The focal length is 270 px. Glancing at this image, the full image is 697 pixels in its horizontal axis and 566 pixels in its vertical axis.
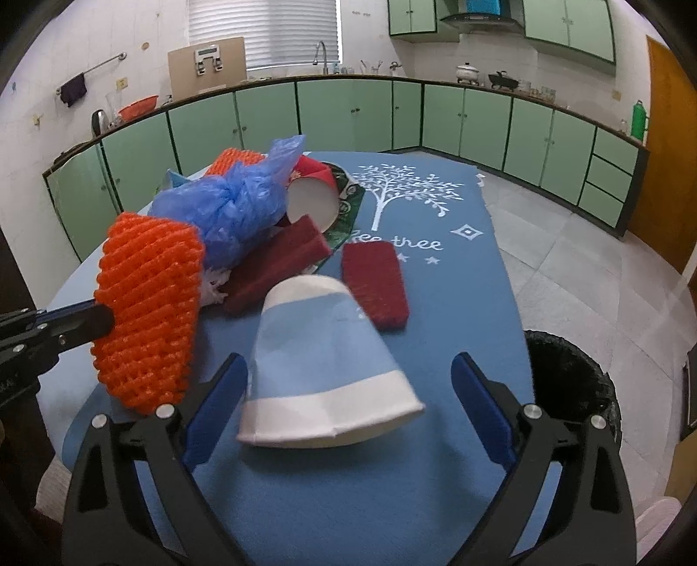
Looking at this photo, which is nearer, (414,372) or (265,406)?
(265,406)

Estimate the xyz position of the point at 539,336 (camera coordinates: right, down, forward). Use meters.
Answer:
(0.335, 0.092, 0.381)

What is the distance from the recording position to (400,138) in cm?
218.9

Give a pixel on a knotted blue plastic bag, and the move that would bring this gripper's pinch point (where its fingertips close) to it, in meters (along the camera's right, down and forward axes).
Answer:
(227,204), offset (-0.080, -0.088, 0.023)

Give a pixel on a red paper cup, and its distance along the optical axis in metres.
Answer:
[312,195], 0.204 metres

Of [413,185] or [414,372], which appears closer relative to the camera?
[414,372]

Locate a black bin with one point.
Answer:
(571, 383)

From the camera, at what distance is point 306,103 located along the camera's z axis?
1.509 meters

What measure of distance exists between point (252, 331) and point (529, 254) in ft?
4.227

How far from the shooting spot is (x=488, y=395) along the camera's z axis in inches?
3.02

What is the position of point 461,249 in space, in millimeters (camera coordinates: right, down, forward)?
(100, -32, 226)

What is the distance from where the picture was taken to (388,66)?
209.9 centimetres

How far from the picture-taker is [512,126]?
1544 mm

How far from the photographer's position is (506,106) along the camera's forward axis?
1.487 metres

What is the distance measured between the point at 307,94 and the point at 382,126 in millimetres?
767

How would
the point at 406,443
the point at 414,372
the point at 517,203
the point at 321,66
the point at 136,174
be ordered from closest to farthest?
1. the point at 406,443
2. the point at 414,372
3. the point at 136,174
4. the point at 517,203
5. the point at 321,66

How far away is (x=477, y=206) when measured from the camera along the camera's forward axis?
29.2 cm

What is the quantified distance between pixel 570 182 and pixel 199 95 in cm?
257.3

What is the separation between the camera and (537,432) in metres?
0.053

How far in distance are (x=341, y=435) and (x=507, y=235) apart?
139.2cm
